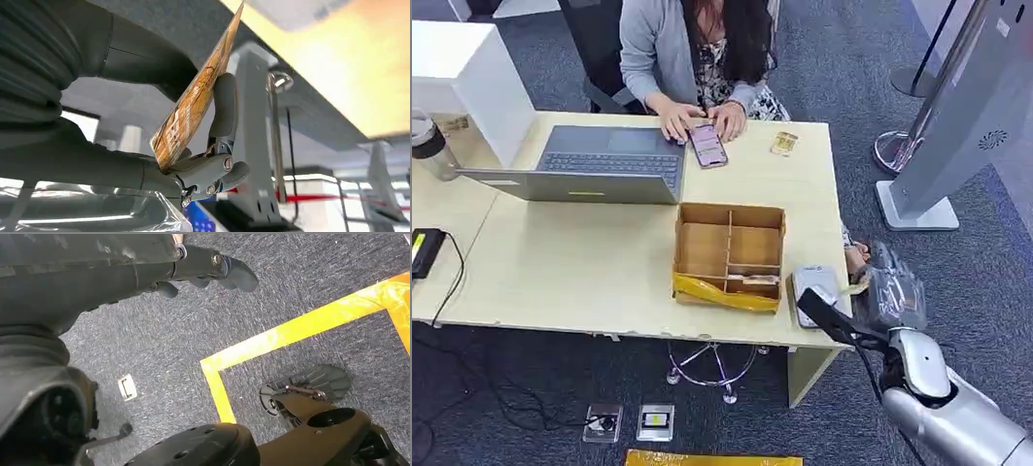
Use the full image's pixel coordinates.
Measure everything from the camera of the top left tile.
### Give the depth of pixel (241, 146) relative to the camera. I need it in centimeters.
That's 110.8 cm.

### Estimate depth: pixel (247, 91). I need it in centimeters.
Roughly 123.7 cm from the viewpoint.

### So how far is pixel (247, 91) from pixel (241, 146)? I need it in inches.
Close to 13.2 in.

